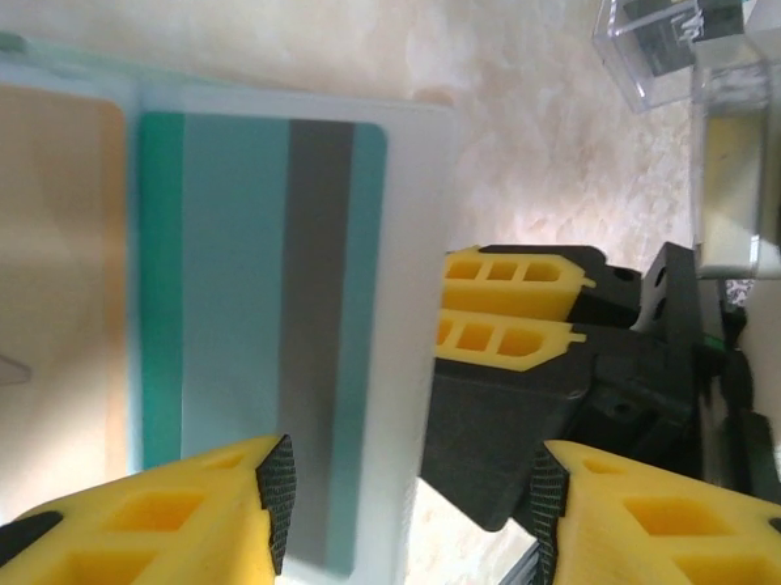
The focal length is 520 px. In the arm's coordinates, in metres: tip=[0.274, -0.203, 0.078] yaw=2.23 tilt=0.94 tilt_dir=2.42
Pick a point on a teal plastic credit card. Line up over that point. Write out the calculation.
Teal plastic credit card: at (249, 322)
Where the gripper would land: (361, 437)
Gap right in the image ≈ -0.007 m
Gap up in the image ≈ 0.022 m
Image right, in the arm's axes = (cos(yaw), sin(yaw)) = (cos(2.23), sin(2.23)) = (-0.612, 0.790)
Image up, in the arm's axes = (-sin(yaw), cos(yaw)) = (-0.790, -0.612)
Move = gap right × image right + gap up × image up = -0.007 × (-0.612, 0.790) + 0.022 × (-0.790, -0.612) = (-0.013, -0.019) m
Goal = tip + move = (0.274, -0.203) + (-0.013, -0.019) = (0.261, -0.222) m
Length of the move = √((-0.013)² + (-0.019)²) = 0.023 m
Lined up before the move (within 0.02 m)? 0.023 ≥ 0.02, so no
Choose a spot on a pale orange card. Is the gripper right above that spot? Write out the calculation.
Pale orange card: at (59, 283)
Where the gripper would land: (361, 437)
Gap right in the image ≈ -0.031 m
Gap up in the image ≈ 0.032 m
Image right, in the arm's axes = (cos(yaw), sin(yaw)) = (cos(2.23), sin(2.23)) = (-0.612, 0.790)
Image up, in the arm's axes = (-sin(yaw), cos(yaw)) = (-0.790, -0.612)
Move = gap right × image right + gap up × image up = -0.031 × (-0.612, 0.790) + 0.032 × (-0.790, -0.612) = (-0.006, -0.044) m
Goal = tip + move = (0.274, -0.203) + (-0.006, -0.044) = (0.268, -0.247) m
Length of the move = √((-0.006)² + (-0.044)²) = 0.044 m
Lined up (within 0.02 m)? 0.044 ≥ 0.02, so no
